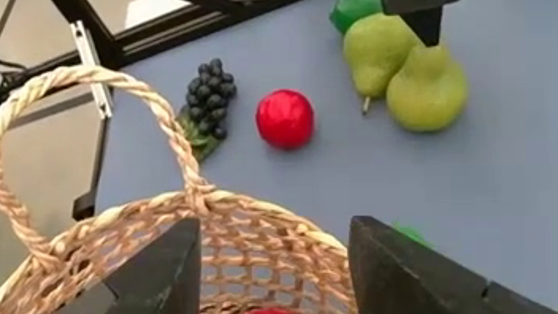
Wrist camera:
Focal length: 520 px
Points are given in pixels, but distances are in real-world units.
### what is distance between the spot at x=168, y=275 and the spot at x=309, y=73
About 60.9 centimetres.

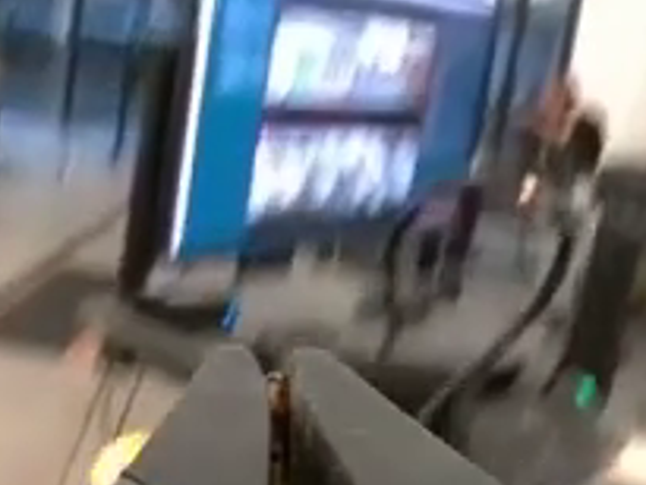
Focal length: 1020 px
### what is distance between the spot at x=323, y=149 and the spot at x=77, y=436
About 209.0 centimetres.

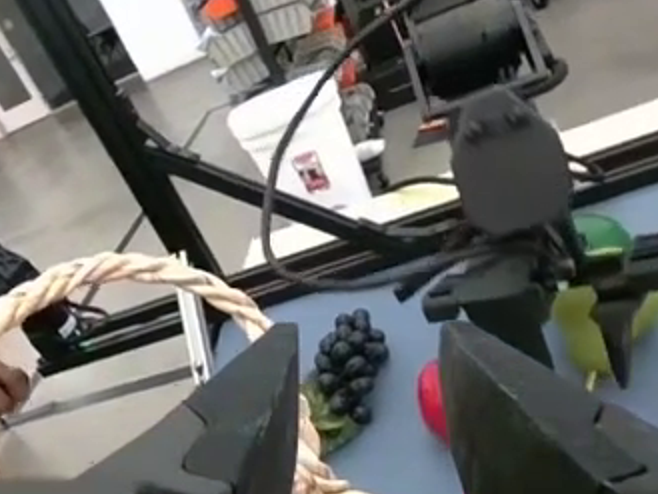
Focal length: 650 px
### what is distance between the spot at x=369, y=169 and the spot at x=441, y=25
About 250.2 centimetres.

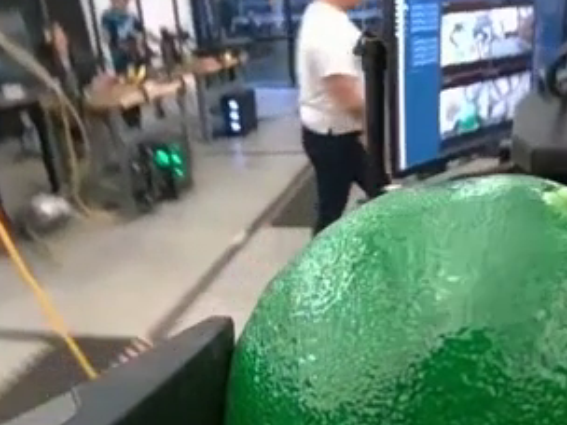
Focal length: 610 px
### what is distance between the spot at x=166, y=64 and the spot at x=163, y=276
About 277.7 centimetres.

